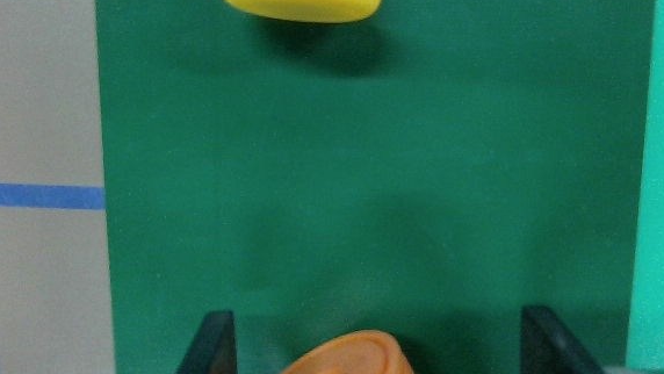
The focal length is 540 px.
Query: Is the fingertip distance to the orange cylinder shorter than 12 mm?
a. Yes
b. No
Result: b
